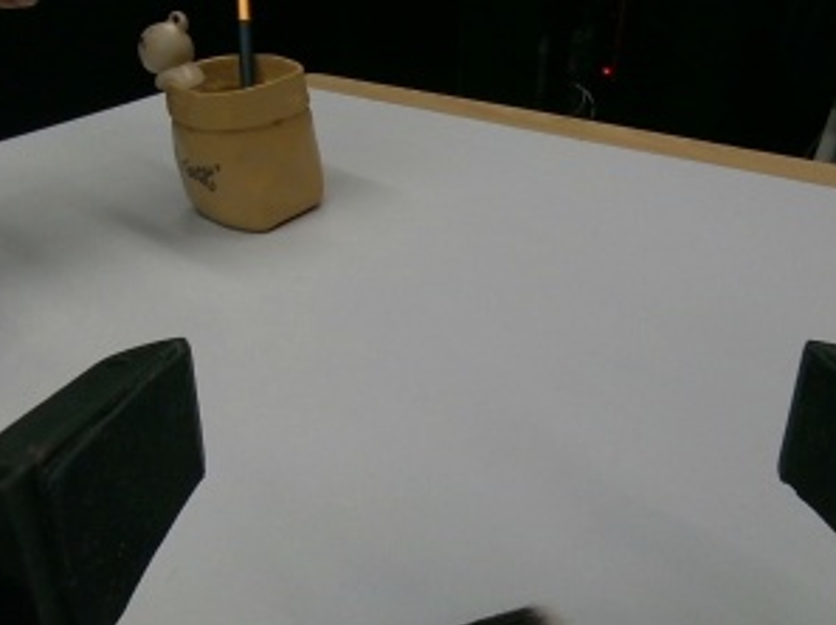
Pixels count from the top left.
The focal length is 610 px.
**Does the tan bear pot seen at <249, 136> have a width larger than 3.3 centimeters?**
yes

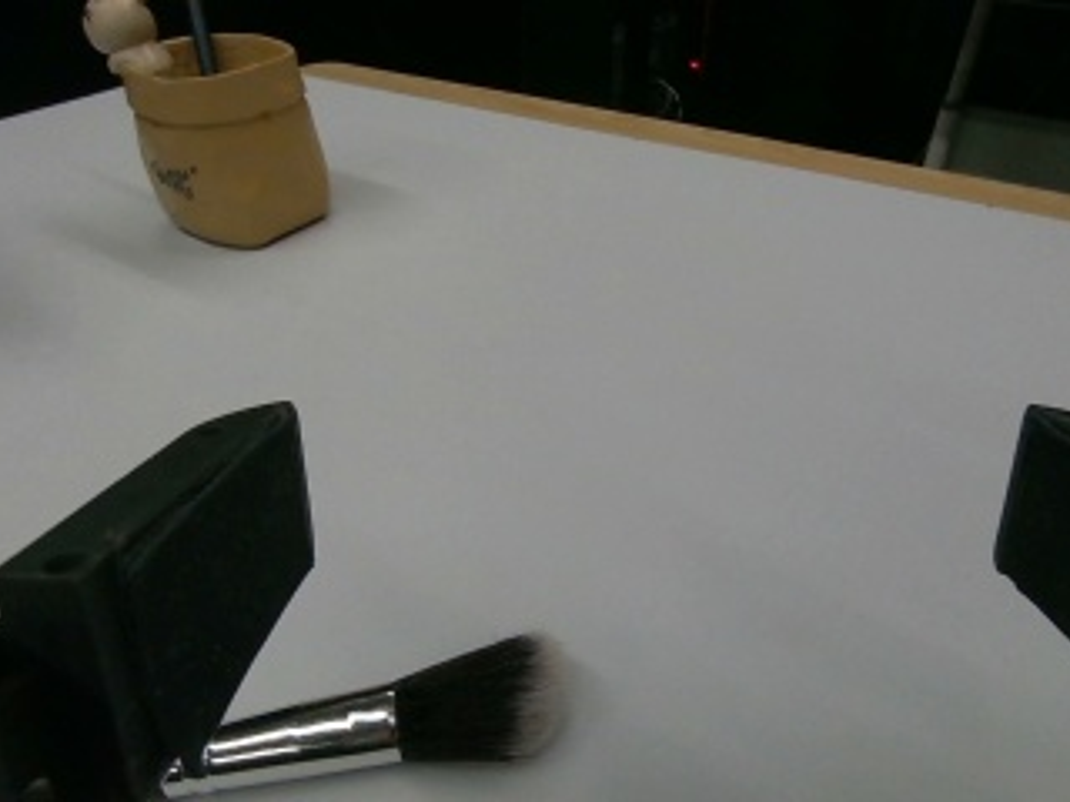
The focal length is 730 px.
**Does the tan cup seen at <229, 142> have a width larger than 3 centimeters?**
yes

